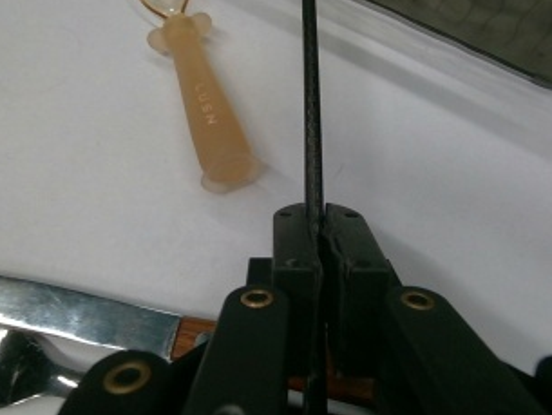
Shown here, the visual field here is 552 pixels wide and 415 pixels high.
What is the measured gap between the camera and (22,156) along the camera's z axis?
15.0 cm

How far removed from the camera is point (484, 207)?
13.1cm

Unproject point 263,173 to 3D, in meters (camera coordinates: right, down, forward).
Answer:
(-0.005, -0.012, 0.141)

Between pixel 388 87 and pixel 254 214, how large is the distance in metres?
0.073

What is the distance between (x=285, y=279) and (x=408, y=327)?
0.023 meters

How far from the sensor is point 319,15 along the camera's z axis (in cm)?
16.9

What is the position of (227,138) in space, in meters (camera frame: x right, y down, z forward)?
(-0.016, -0.023, 0.130)

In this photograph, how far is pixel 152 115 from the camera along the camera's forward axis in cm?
15.4

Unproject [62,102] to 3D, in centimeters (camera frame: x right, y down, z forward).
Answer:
(-8.7, -4.3, 15.9)

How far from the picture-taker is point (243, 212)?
13.5cm

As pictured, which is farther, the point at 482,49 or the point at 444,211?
the point at 482,49

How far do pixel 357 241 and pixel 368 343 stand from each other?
0.020 m

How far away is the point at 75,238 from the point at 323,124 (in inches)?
3.83

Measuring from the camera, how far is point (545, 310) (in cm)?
11.5

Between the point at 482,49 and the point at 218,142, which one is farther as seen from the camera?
the point at 482,49

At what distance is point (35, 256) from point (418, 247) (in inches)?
5.07

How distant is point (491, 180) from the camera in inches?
5.31

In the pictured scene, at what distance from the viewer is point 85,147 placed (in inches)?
5.89

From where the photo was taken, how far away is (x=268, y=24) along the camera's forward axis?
16.9cm

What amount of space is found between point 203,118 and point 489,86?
0.109m
